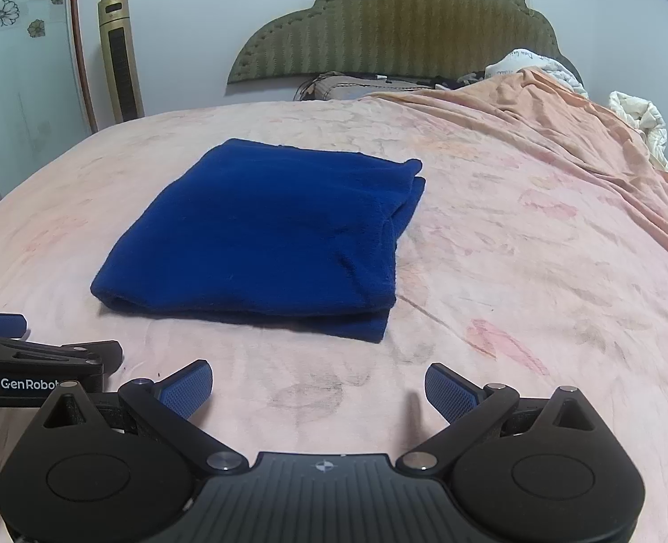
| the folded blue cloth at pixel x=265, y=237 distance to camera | 223 millimeters |
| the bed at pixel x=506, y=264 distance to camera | 238 millimeters |
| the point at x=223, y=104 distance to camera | 1361 millimeters |
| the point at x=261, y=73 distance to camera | 1275 millimeters |
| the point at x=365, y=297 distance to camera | 181 millimeters |
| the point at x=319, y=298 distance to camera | 186 millimeters |
